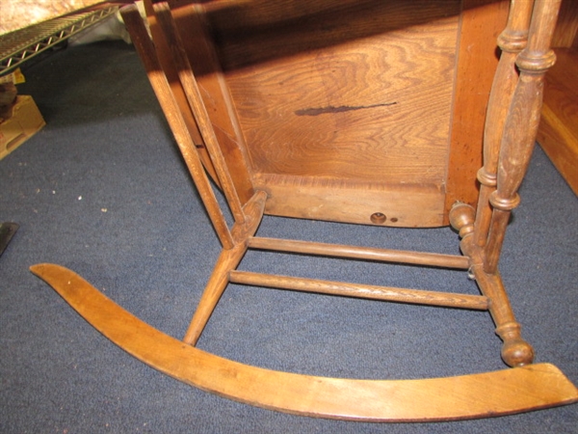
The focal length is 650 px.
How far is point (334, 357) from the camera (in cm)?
103.8
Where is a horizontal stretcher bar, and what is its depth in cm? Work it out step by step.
Pixel: (360, 291)
Edges: (229, 276), (487, 305)
Size in the image = √((487 − 229)² + (305 − 276)²) = 260 px
Actual size ≈ 40.0 cm
Depth = focal length × actual size / size in the image = 650 × 40.0 / 260 = 100.0 cm
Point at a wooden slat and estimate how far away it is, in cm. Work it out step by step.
Pixel: (175, 122)
Edges: (127, 6), (229, 247)
Size in the image = √((229 − 127)² + (247 − 6)²) = 262 px
Actual size ≈ 36.6 cm
Depth = focal length × actual size / size in the image = 650 × 36.6 / 262 = 90.8 cm
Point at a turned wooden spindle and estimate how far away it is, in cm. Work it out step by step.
Pixel: (492, 291)
Edges: (456, 204), (523, 365)
Size in the image = √((523 − 456)² + (365 − 204)²) = 174 px
Actual size ≈ 25.7 cm
Depth = focal length × actual size / size in the image = 650 × 25.7 / 174 = 96.0 cm
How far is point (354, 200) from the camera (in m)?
1.118
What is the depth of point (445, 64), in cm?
92.7
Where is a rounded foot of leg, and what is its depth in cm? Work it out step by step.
Pixel: (517, 353)
Edges: (502, 350), (533, 355)
Size in the image = √((533 − 502)² + (355 − 350)²) = 31 px
Actual size ≈ 4.4 cm
Depth = focal length × actual size / size in the image = 650 × 4.4 / 31 = 92.3 cm
